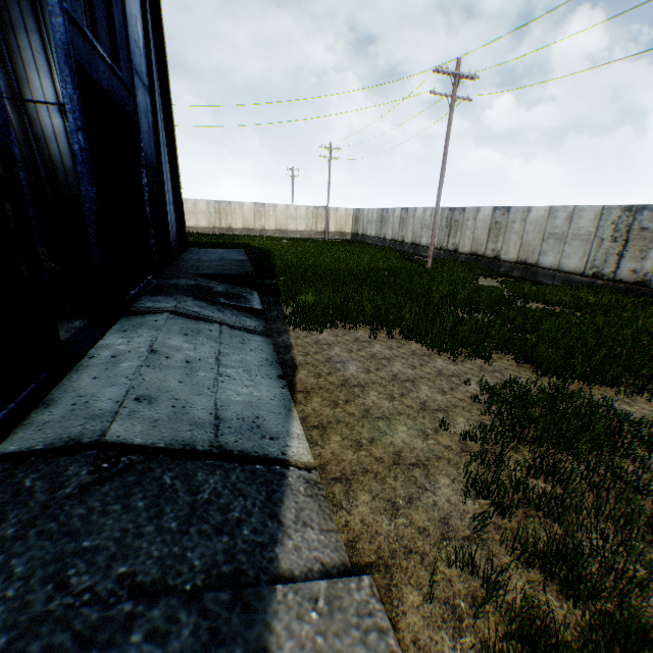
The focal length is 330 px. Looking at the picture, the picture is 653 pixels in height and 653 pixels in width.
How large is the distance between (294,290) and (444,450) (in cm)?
874

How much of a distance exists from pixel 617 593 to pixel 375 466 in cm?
225

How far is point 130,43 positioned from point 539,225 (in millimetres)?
17792

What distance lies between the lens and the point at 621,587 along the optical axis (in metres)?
2.63

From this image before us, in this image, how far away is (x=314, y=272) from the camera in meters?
14.4

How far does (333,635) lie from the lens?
2.12 metres

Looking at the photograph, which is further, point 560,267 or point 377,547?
point 560,267

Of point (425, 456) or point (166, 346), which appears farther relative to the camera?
point (166, 346)

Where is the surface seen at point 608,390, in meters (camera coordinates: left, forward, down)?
(-5.30, 6.13, 1.20)

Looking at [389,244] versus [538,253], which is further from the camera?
[389,244]

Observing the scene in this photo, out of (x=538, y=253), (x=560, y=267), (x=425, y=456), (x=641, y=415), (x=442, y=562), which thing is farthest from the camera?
(x=538, y=253)

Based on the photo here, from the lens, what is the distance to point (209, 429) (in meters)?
3.87

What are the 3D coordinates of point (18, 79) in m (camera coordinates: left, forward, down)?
(12.51, 13.27, -10.06)

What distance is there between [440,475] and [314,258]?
55.8 ft

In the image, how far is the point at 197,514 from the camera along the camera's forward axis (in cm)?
276

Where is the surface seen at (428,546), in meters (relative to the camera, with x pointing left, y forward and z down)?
(-0.94, 3.02, 2.03)

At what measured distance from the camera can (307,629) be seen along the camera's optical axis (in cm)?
211

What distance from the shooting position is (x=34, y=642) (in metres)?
1.72

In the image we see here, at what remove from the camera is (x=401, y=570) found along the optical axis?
9.18 feet

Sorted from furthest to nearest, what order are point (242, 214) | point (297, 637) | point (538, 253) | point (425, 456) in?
point (242, 214) > point (538, 253) > point (425, 456) > point (297, 637)

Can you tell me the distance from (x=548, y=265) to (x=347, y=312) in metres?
12.6

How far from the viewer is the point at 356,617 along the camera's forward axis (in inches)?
88.7

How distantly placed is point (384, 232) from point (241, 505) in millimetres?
31932
